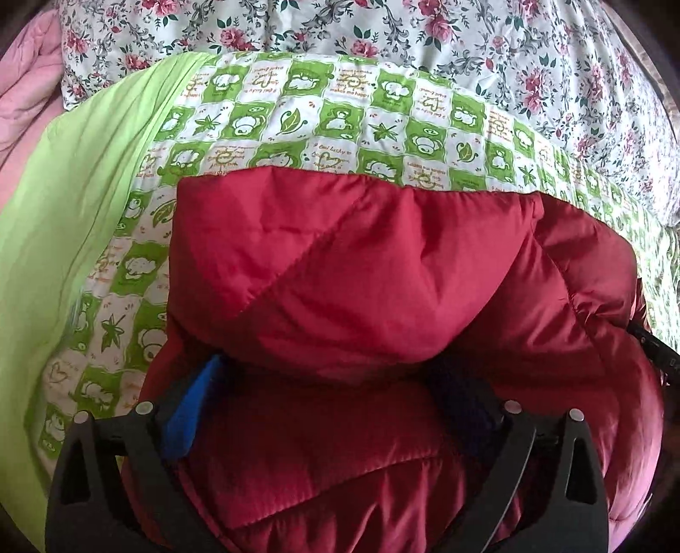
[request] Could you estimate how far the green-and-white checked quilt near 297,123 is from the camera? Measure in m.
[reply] 0.191 m.
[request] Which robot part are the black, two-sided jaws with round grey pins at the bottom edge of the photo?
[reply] Gripper
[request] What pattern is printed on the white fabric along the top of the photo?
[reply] It has pink and red flowers with greyish-green leaves and stems.
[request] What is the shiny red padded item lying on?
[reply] It is lying on green-and-white checked fabric printed with cartoon animals.
